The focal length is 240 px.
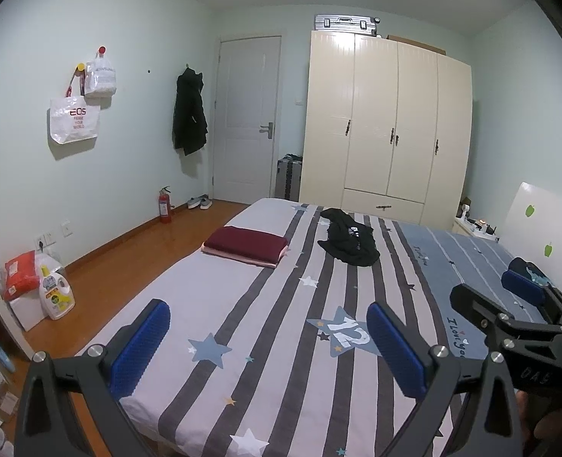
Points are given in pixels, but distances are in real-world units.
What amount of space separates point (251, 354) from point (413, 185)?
1.984 metres

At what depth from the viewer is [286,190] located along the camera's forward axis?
7.482 feet

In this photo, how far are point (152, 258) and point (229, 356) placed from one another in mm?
1542

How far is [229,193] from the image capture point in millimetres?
2946

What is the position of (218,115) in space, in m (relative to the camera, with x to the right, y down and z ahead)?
(-0.760, -1.402, 2.604)

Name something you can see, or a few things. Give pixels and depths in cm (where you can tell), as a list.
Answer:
- cream wardrobe (386, 130): 172.5 cm
- folded maroon garment (247, 245): 79.2 cm
- fire extinguisher (164, 205): 214.5 cm
- striped bed (237, 325): 44.6 cm
- crumpled black garment (350, 241)
- white door (249, 123): 254.4 cm

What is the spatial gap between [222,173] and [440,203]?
2.506 meters

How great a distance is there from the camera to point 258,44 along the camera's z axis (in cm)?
213.4

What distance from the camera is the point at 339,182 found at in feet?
6.561

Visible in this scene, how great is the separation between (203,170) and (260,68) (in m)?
1.455

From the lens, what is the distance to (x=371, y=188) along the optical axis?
1939 mm

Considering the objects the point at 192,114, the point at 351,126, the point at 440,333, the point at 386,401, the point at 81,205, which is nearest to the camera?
the point at 386,401

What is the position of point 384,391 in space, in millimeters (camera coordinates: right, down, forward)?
(188, 286, 313)

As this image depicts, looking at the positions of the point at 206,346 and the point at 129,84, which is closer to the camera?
the point at 206,346

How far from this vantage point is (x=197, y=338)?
1.291ft

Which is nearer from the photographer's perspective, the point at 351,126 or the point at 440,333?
the point at 440,333

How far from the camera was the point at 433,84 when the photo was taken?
1.431m

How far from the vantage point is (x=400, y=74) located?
1495 millimetres
